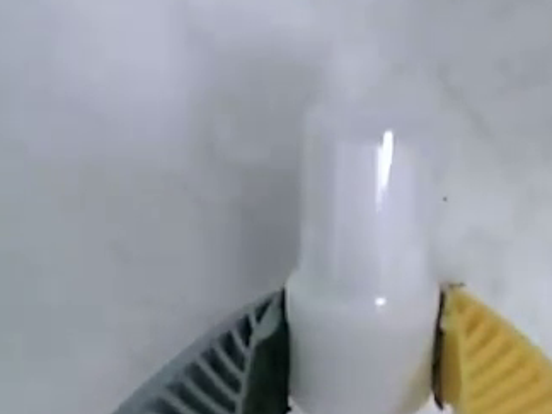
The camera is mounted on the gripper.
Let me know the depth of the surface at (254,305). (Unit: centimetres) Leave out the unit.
13
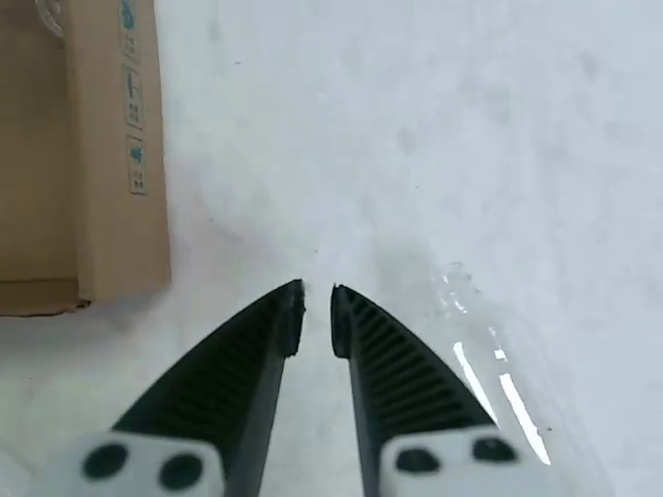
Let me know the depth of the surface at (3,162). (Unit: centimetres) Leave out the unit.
18
